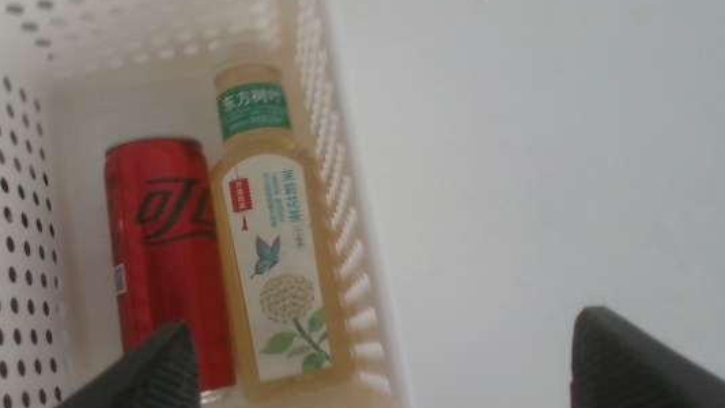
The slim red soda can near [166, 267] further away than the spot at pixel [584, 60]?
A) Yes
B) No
B) No

